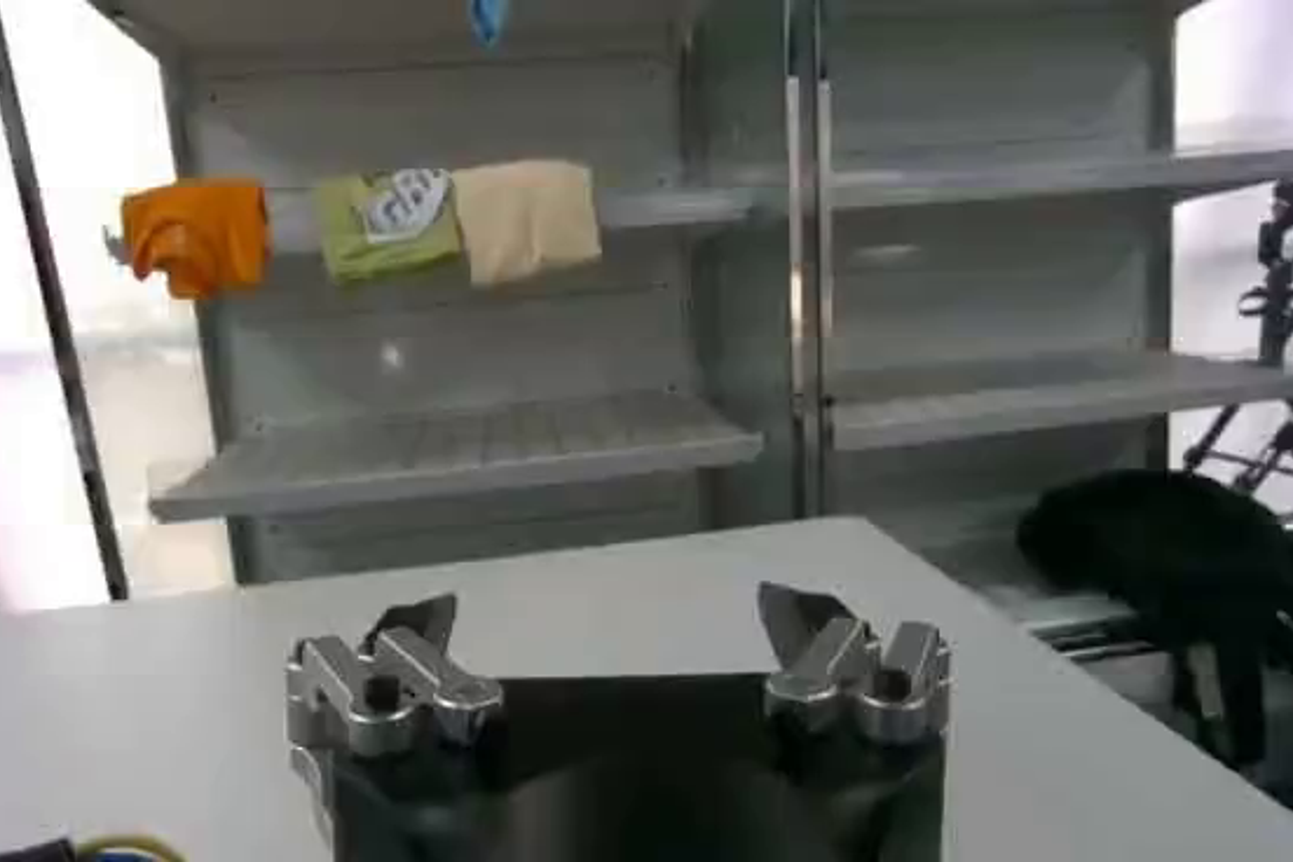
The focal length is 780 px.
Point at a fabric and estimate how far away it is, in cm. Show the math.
Position in the image: (195, 223)
Edge pixels: (125, 240), (268, 240)
Apparent size = 268 − 125 = 143 px
Actual size ≈ 19.0 cm
Distance = focal length × actual size ÷ apparent size = 780 × 19.0 ÷ 143 = 103.6 cm
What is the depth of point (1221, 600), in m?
1.14
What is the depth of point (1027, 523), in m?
1.50
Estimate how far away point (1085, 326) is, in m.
1.61
